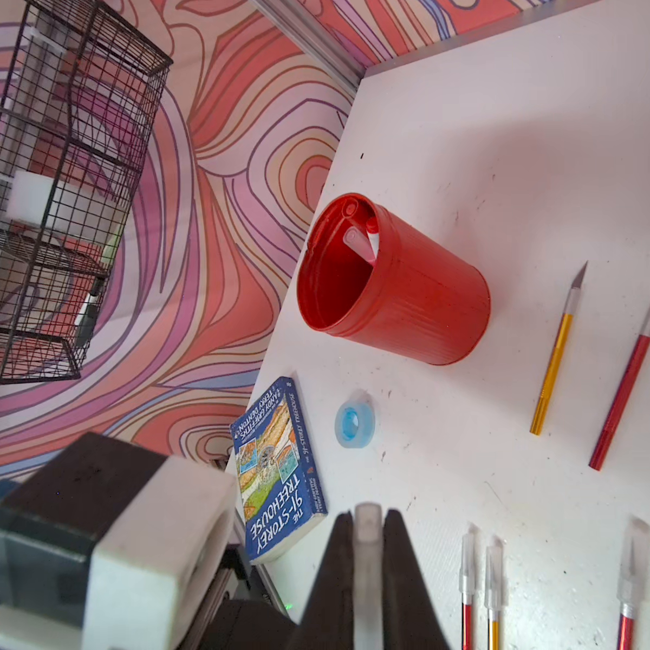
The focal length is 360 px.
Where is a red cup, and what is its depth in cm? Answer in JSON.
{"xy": [410, 305], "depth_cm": 27.9}
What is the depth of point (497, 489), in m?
0.308
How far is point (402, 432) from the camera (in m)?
0.392
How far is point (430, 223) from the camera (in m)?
0.434
